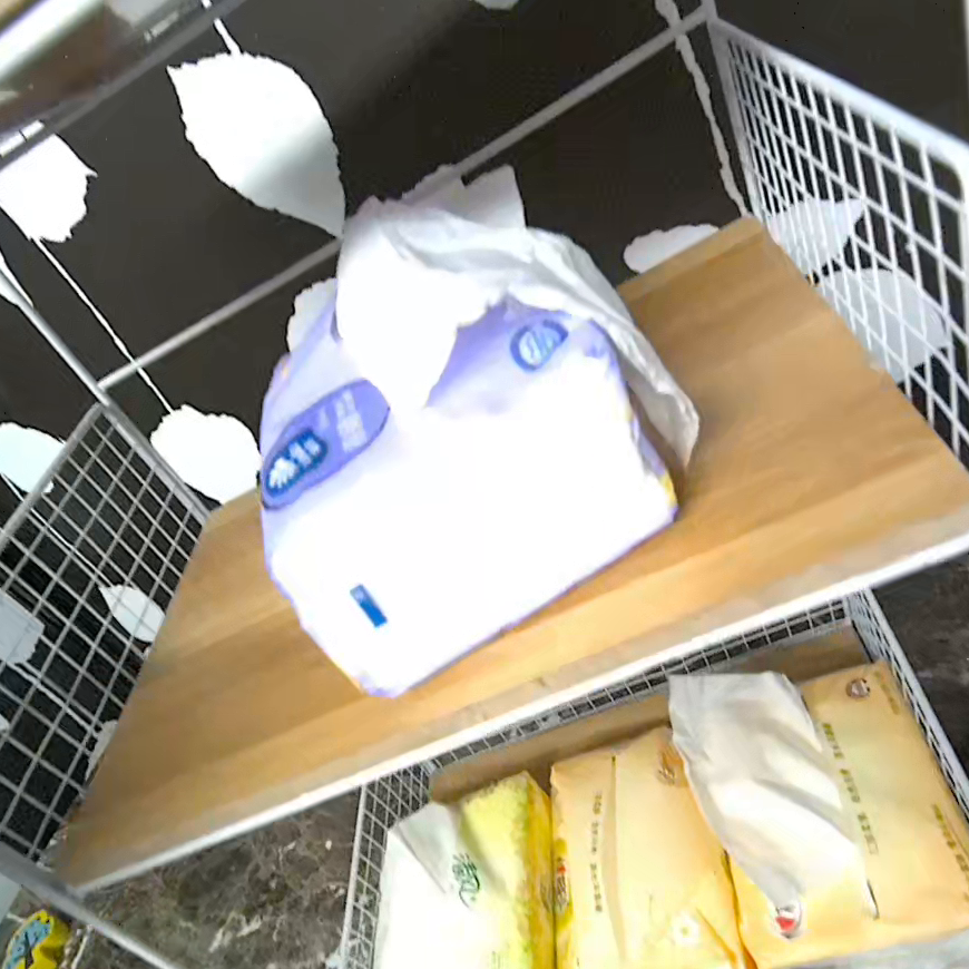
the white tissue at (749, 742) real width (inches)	2.4
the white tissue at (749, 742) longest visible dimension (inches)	4.1
